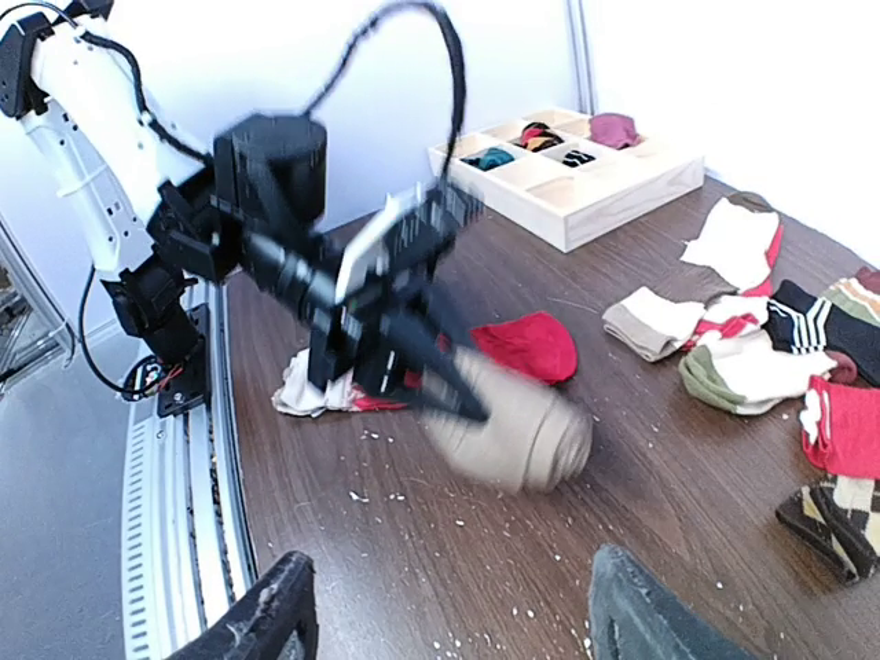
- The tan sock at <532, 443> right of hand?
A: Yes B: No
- A
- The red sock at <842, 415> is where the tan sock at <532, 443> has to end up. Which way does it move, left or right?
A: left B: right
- B
